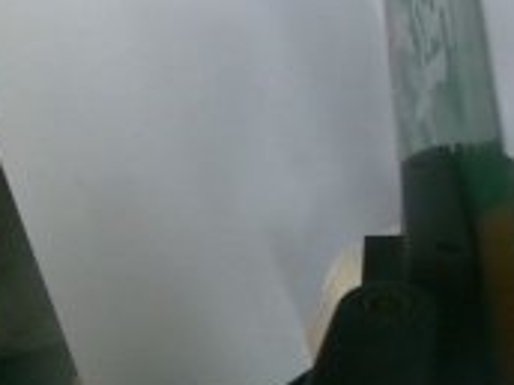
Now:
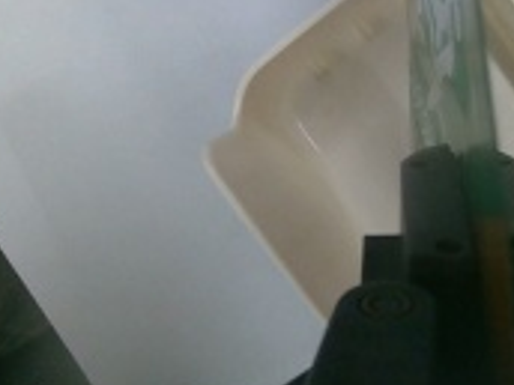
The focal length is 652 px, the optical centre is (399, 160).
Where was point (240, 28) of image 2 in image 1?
[335, 178]
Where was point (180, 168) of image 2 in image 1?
[246, 287]
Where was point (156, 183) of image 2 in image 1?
[220, 294]
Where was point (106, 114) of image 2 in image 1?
[189, 221]
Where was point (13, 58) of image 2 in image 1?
[116, 148]
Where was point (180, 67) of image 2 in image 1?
[271, 197]
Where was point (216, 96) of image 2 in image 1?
[297, 232]
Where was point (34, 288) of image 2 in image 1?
[78, 358]
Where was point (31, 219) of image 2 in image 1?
[93, 296]
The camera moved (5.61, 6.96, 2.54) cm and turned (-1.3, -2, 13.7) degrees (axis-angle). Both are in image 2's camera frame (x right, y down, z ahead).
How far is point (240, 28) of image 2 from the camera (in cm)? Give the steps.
Match in image 1: (335, 178)
Lens distortion: small
With the camera's turn undone = (335, 178) rotated by (1.3, 2, -13.7) degrees = (362, 175)
Parallax in y = 175 - 28 = 147 px
Pixels from centre = 175 - 160 = 15 px
Depth = (focal length · move down - pixels from centre · move ahead) / parallax = (652 · 6.96 - 15 · 2.54) / 147 = (4537.92 - 38.1) / 147 = 4499.82 / 147 = 30.6 cm
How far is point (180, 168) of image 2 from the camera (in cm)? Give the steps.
Match in image 1: (246, 287)
Lens distortion: small
With the camera's turn undone = (246, 287) rotated by (1.3, 2, -13.7) degrees = (302, 301)
Parallax in y = 301 - 168 = 133 px
Pixels from centre = 301 - 160 = 141 px
Depth = (focal length · move down - pixels from centre · move ahead) / parallax = (652 · 6.96 - 141 · 2.54) / 133 = (4537.92 - 358.14) / 133 = 4179.78 / 133 = 31.4 cm
